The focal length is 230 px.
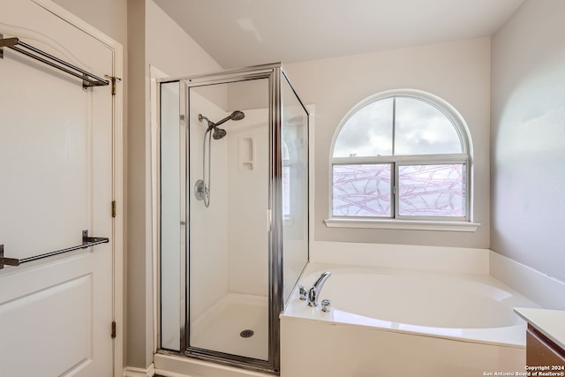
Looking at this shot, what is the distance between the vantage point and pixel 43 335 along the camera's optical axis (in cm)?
114

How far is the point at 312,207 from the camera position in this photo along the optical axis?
8.04ft

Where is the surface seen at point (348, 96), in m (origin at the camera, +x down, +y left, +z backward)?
(-0.93, -0.66, -2.35)

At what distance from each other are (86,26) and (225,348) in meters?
2.18

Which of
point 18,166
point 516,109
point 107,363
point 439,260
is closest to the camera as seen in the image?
point 18,166

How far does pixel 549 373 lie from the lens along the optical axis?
0.74 meters

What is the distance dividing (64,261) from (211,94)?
4.62 ft

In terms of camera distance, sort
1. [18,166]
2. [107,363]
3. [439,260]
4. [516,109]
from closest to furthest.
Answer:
[18,166] < [107,363] < [516,109] < [439,260]

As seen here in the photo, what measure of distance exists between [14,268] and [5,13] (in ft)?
3.60

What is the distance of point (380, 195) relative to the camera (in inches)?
93.7

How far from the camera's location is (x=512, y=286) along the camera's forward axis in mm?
1782

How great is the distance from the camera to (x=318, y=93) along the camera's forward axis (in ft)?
7.97

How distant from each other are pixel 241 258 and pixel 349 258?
42.6 inches

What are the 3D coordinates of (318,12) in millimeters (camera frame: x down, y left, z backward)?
(-1311, -267, -1741)

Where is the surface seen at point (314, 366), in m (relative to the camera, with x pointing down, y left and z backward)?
(1.06, -0.19, -1.39)

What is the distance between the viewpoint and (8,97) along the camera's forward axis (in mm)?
999

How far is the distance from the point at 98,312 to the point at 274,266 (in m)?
1.09

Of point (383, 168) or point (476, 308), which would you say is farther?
point (383, 168)

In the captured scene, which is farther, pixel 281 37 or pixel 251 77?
pixel 281 37

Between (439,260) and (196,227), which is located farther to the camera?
(439,260)

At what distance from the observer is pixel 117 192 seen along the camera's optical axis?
1501 millimetres

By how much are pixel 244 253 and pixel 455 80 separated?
95.9 inches

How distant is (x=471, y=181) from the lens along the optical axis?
2111mm
